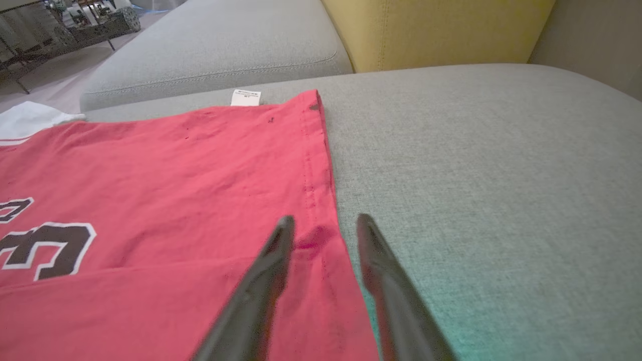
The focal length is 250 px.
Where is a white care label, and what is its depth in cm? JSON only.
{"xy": [246, 98], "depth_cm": 24.1}
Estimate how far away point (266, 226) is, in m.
0.136
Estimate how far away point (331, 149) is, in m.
0.187
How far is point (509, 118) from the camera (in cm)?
20.7
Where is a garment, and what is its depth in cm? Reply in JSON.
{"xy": [163, 193], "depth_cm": 15.8}
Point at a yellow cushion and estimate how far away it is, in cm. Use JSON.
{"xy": [399, 34], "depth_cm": 37.6}
